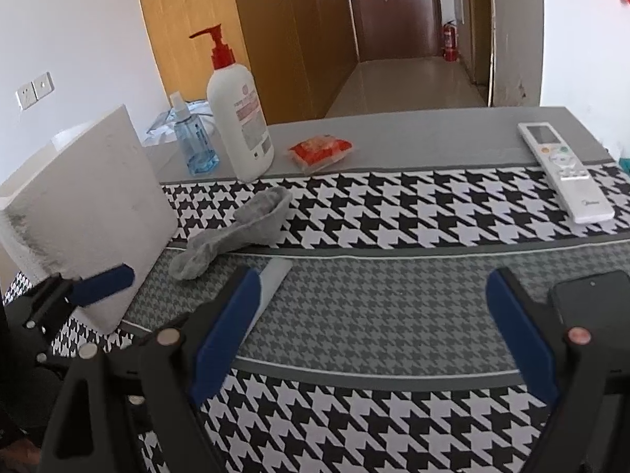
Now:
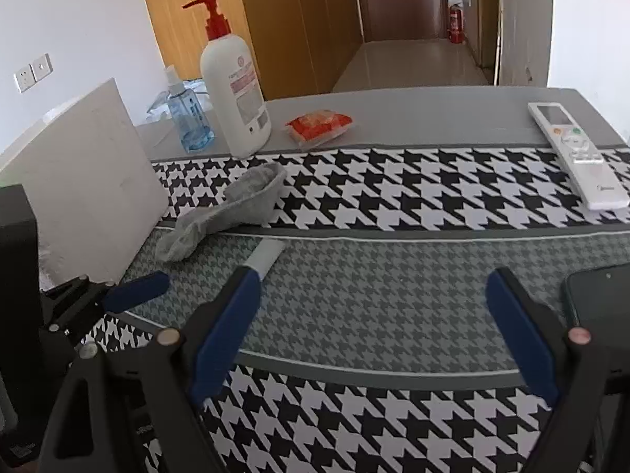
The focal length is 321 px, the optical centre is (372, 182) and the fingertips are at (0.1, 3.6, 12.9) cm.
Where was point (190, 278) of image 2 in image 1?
[203, 295]
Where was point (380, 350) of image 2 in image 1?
[383, 356]
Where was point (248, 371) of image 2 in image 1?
[262, 379]
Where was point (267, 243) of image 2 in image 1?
[275, 262]
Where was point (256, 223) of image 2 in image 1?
[264, 244]
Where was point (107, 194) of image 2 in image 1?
[120, 215]
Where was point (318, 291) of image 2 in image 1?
[325, 305]
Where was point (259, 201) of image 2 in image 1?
[267, 223]
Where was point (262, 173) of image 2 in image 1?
[269, 197]
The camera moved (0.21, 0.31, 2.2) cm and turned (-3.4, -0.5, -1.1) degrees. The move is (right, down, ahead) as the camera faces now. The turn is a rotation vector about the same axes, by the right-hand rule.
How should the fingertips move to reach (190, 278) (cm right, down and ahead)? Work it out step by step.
Match in image 1: (203, 295)
Lens distortion: large, but it mostly cancels out here
Without the rotation = (203, 295) rotated by (3.4, 0.5, 1.1) degrees = (208, 270)
Shift in x = 208 - 190 = 18 px
Pixels from centre = 208 - 372 = -164 px
Depth = (focal length * move right - pixels from centre * move ahead) / shift = (321 * 0.21 - (-164) * 2.2) / 18 = (67.41 - (-360.8)) / 18 = 428.21 / 18 = 23.8 cm
Right of the camera: about -15.9 cm
Down from the camera: about 8.3 cm
Offset = (right, down, depth) - fingertips = (-15.9, 8.3, 23.8) - (0.1, 3.6, 12.9) = (-16.0, 4.7, 10.9) cm
Between the fingers? no
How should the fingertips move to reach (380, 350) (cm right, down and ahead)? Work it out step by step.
Match in image 1: (383, 356)
Lens distortion: too large to triangulate
Estimated depth: about 17.2 cm
Right of the camera: about 0.5 cm
Down from the camera: about 10.0 cm
Offset = (right, down, depth) - fingertips = (0.5, 10.0, 17.2) - (0.1, 3.6, 12.9) = (0.4, 6.4, 4.3) cm
Between the fingers? no
